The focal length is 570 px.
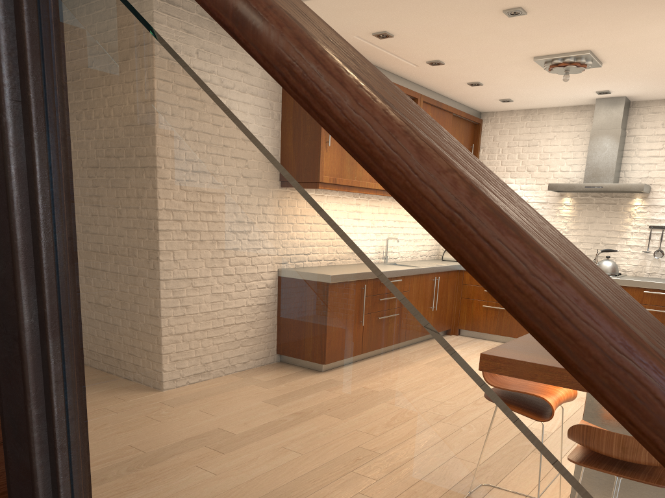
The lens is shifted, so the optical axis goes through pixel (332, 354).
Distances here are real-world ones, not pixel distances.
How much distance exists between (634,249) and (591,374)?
7.11 metres

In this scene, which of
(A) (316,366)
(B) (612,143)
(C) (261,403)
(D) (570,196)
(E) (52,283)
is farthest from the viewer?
(D) (570,196)

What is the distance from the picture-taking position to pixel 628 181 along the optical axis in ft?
21.0

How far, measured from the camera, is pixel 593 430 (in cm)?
191

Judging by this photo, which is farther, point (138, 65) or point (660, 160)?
point (660, 160)

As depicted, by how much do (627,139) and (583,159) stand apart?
0.49m

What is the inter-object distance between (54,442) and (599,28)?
469 centimetres

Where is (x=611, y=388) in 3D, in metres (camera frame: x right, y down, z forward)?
(0.15, 0.02, 0.30)

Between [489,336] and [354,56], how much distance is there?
695cm

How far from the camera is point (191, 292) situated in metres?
0.56

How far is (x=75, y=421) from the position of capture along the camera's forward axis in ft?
2.45

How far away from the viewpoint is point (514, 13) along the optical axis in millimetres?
3786

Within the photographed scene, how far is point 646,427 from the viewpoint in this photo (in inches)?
11.6

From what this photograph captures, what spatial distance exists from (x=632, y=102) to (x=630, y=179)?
833 millimetres

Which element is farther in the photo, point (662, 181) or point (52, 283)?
point (662, 181)

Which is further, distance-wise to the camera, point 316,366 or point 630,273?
point 630,273

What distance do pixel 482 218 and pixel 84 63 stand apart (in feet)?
1.66

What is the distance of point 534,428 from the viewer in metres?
4.09

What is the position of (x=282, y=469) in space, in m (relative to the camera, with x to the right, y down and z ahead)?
(-0.05, 0.11, 0.53)

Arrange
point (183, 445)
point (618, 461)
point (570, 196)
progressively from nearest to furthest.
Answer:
point (183, 445) < point (618, 461) < point (570, 196)

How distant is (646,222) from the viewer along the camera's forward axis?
6.37 metres

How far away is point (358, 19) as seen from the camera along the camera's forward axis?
13.4 ft

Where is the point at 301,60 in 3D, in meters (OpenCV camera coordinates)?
(-0.02, -0.20, 0.38)
